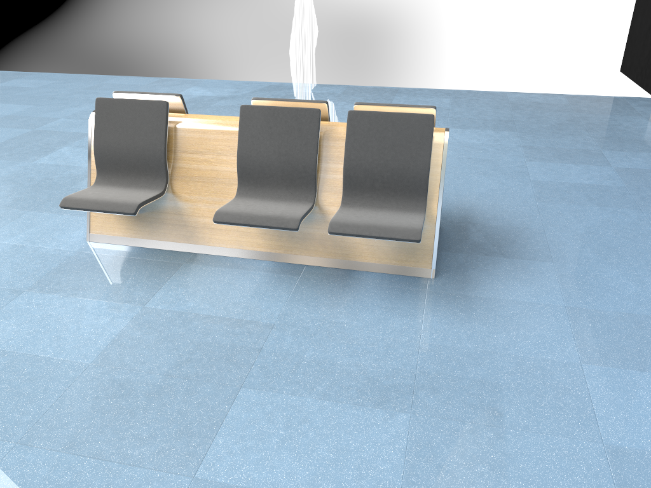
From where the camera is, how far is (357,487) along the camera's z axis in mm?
1998

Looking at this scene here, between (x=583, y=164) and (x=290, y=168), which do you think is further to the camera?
(x=583, y=164)

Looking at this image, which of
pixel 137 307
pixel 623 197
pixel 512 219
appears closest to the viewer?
pixel 137 307

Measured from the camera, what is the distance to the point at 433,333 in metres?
2.81

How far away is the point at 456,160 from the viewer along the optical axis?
17.0ft

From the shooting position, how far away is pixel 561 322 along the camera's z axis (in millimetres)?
2893

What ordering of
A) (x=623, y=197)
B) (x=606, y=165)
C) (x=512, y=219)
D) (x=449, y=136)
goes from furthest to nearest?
(x=449, y=136), (x=606, y=165), (x=623, y=197), (x=512, y=219)

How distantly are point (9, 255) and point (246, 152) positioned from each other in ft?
5.48

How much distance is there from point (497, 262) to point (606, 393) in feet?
3.88

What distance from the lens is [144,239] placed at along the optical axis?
3.65 metres

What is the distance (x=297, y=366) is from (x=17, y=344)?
4.53 feet

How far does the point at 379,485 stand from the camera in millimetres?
2007

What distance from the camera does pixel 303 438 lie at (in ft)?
7.24

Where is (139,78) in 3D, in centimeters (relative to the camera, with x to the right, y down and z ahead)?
(-290, -258, 878)

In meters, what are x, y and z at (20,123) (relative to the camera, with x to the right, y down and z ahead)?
(-3.47, -1.37, 6.42)

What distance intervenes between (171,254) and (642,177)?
3.90 m

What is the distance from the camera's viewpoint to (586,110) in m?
6.83

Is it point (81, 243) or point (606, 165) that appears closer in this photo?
point (81, 243)

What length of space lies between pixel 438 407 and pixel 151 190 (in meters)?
2.20

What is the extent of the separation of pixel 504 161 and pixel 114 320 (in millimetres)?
3728

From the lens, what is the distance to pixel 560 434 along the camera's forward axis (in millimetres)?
2215

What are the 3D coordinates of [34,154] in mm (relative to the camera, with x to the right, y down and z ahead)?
(-2791, -855, 5398)

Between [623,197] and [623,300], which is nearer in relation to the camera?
[623,300]
